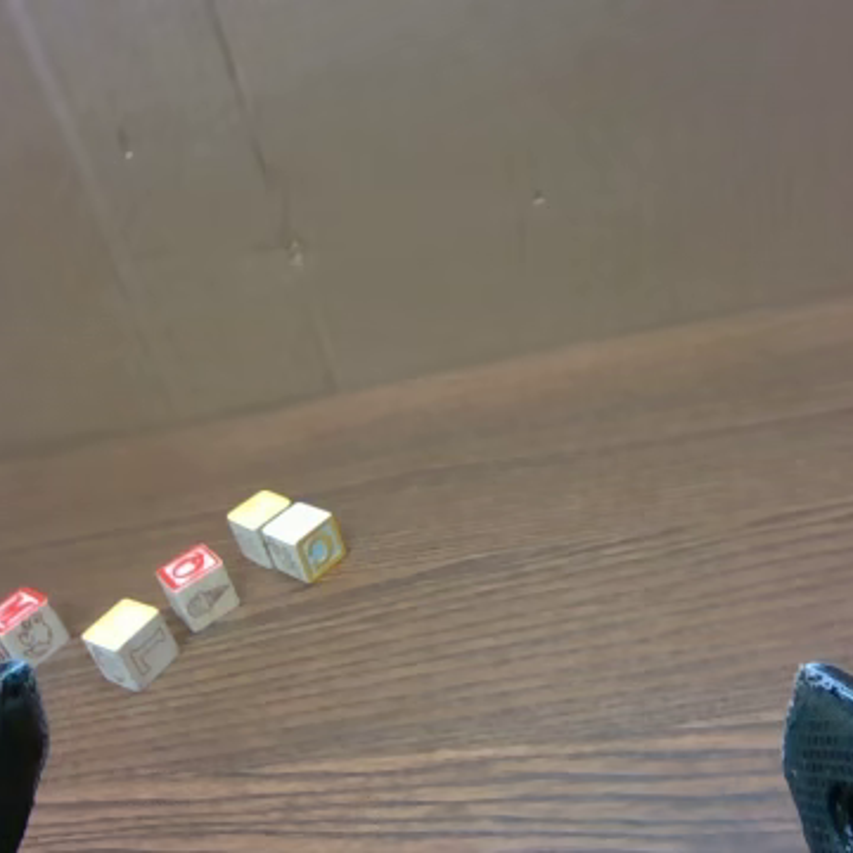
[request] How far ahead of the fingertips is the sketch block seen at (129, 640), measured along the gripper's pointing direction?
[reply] 22.8 cm
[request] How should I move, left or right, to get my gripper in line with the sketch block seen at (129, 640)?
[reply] Left
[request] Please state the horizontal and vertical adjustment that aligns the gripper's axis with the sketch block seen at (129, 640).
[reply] 14.1 cm left, 18.5 cm down
